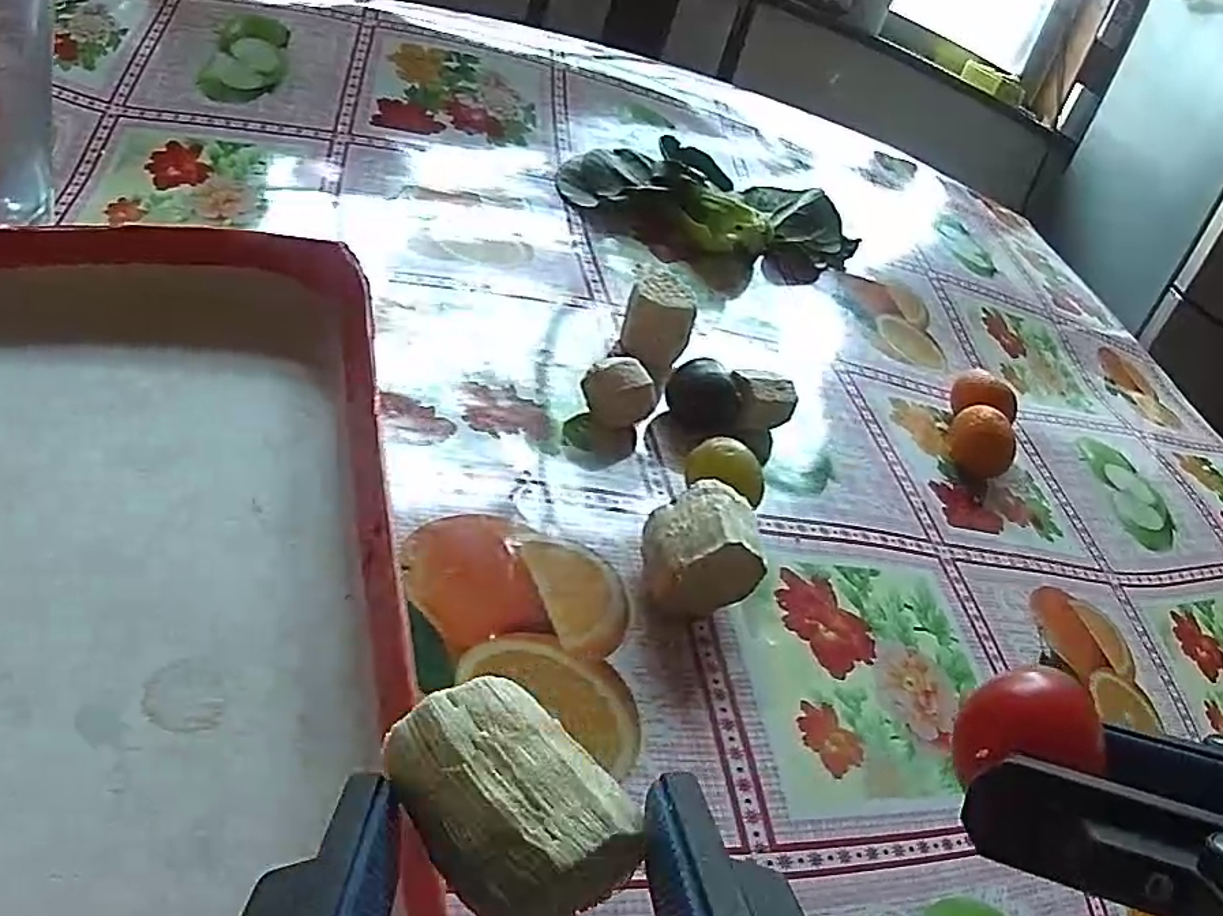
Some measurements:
The real-world width of the pale ribbed chunk is close to 3cm.
Along the camera's viewing axis, the worktop is 28cm out.
The red tomato appears at a camera distance of 13cm.
The real-world length of the pale ribbed chunk comes to approximately 4cm.
